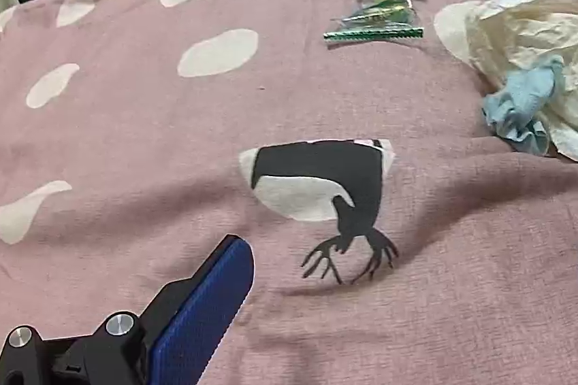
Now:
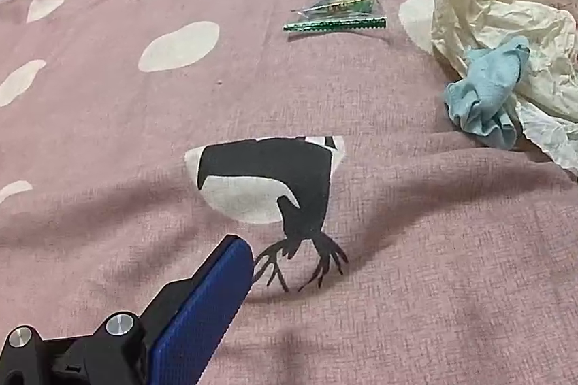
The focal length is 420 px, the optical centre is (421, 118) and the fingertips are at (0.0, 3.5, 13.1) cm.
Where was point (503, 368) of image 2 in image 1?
[543, 351]
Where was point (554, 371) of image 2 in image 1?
out of view
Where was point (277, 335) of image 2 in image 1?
[330, 325]
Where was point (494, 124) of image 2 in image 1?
[528, 131]
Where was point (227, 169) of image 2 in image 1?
[281, 170]
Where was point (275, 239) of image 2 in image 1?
[328, 235]
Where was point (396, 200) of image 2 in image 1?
[444, 199]
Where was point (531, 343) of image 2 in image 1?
[568, 329]
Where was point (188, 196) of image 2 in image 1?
[242, 196]
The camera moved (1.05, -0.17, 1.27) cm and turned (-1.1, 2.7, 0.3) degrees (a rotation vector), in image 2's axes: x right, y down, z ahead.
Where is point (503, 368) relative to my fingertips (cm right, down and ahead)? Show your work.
Match in image 1: (543, 351)
Lens distortion: large, but it mostly cancels out here
Without the rotation = (543, 351) rotated by (1.1, -2.7, -0.3) degrees = (522, 337)
Disparity in y = 337 - 368 = -31 px
Pixels from centre = 337 - 118 = 219 px
Depth = (focal length * move down - pixels from centre * move ahead) / disparity = (420 * (-0.17) - 219 * 1.27) / (-31) = (-71.4 - 278.13) / (-31) = -349.53 / (-31) = 11.3 cm
Right of the camera ≈ 2.6 cm
Down from the camera ≈ 7.9 cm
From the fingertips = (right, down, depth) - fingertips = (2.6, 7.9, 11.3) - (0.0, 3.5, 13.1) = (2.6, 4.4, -1.8) cm
Would the fingertips close on that exact spot? no
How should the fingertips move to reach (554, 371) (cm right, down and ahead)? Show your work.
Match in image 1: out of view, so can't triangulate
Depth by eye ≈ 11.1 cm
Right of the camera ≈ 4.2 cm
Down from the camera ≈ 8.0 cm
From the fingertips = (right, down, depth) - fingertips = (4.2, 8.0, 11.1) - (0.0, 3.5, 13.1) = (4.2, 4.5, -2.0) cm
Would the fingertips close on that exact spot? no
